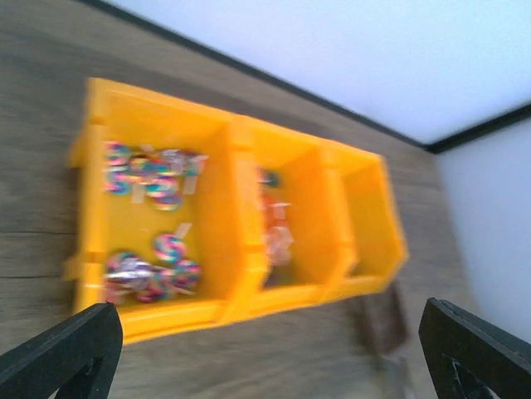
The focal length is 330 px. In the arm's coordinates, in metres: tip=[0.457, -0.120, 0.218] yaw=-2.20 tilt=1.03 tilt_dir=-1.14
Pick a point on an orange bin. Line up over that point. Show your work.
Orange bin: pixel (330, 191)
Where the gripper would land: (97, 334)
Gap right in the picture ≈ 0.186 m
Gap up in the picture ≈ 0.143 m
Picture right, in the arm's axes = (cos(yaw), sin(yaw)) = (cos(-2.20), sin(-2.20)) = (-0.589, -0.808)
Picture up, in the arm's axes = (-sin(yaw), cos(yaw)) = (0.808, -0.589)
Move = gap right × picture right + gap up × picture up = 0.186 × (-0.589, -0.808) + 0.143 × (0.808, -0.589) = (0.006, -0.235) m
Target = tip + move = (0.457, -0.120) + (0.006, -0.235) = (0.463, -0.355) m
Length of the move = √(0.006² + (-0.235)²) = 0.235 m
Already lined up (within 0.02 m)? 0.235 ≥ 0.02, so no
